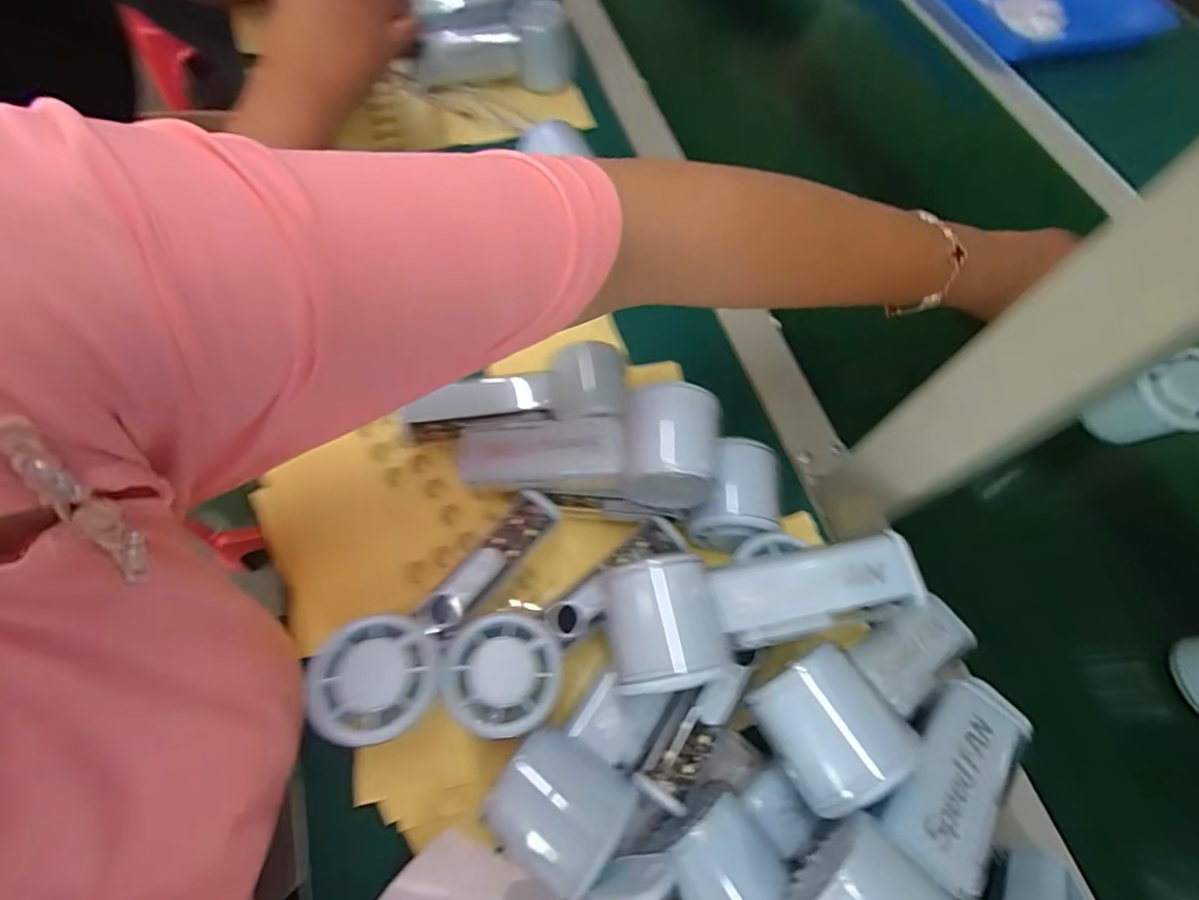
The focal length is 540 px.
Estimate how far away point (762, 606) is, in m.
0.25
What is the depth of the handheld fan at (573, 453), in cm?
32.7
